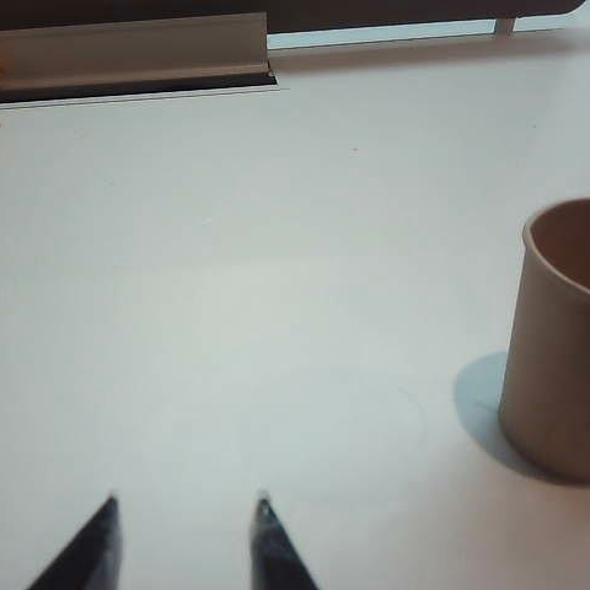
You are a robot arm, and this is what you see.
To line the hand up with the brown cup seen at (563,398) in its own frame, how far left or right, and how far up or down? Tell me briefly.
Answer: Move 12.5 centimeters right and 5.1 centimeters down.
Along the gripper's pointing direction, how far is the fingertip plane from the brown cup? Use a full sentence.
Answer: For the fingertips to be even with the brown cup, the arm must advance 9.6 centimeters.
